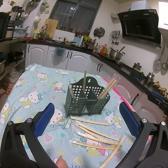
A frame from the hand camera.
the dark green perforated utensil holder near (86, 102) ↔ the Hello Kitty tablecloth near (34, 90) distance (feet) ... 0.9
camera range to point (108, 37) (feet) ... 6.0
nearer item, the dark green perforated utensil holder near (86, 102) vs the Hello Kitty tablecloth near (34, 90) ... dark green perforated utensil holder
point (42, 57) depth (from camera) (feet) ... 4.1
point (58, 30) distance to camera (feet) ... 4.9
